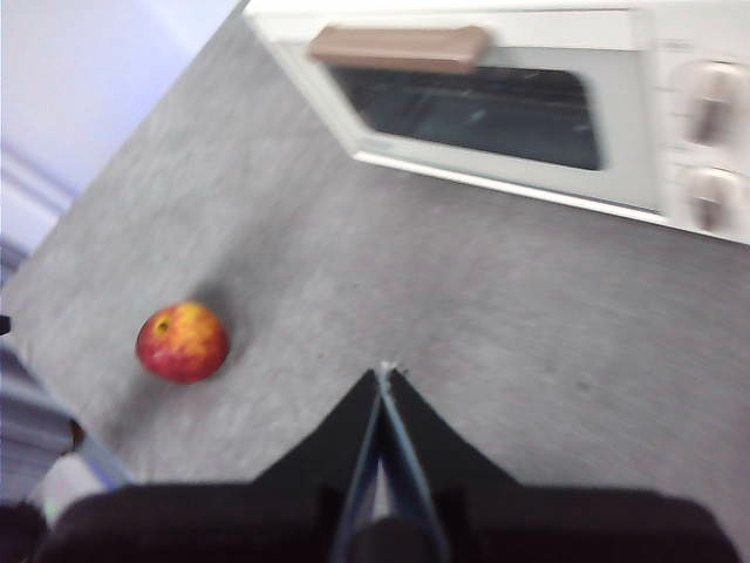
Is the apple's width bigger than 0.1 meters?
nope
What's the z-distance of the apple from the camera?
0.471 meters
